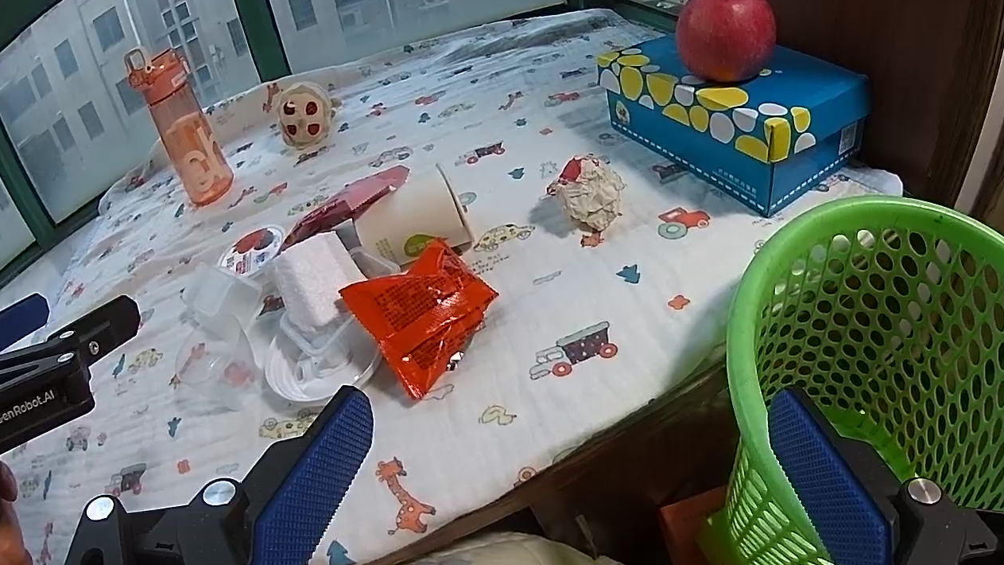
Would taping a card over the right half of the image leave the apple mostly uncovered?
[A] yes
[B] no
[B] no
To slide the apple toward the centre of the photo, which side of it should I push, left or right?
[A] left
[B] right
[B] right
